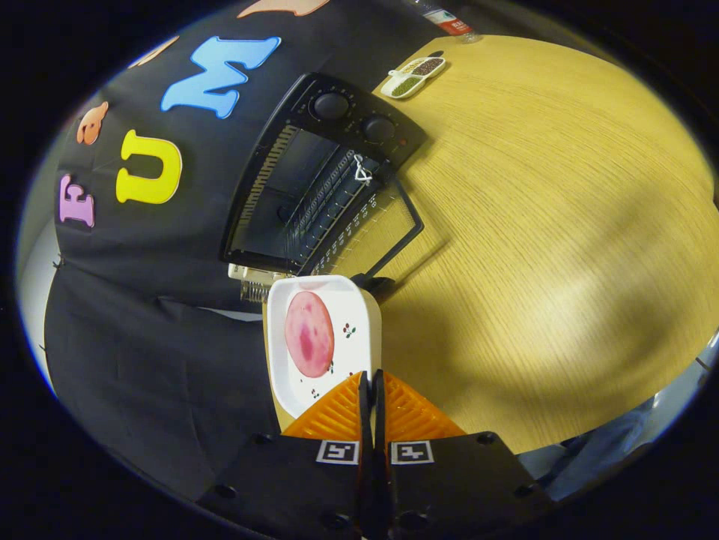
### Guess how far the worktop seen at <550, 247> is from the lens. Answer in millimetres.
Somewhere near 140 millimetres.

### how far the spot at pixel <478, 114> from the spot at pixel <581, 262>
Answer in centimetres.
Best guess: 21.4 centimetres.

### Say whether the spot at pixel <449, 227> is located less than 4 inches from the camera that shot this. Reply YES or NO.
NO

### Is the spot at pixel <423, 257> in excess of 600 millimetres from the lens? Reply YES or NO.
NO

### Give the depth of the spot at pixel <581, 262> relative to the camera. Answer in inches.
Close to 4.7 inches.

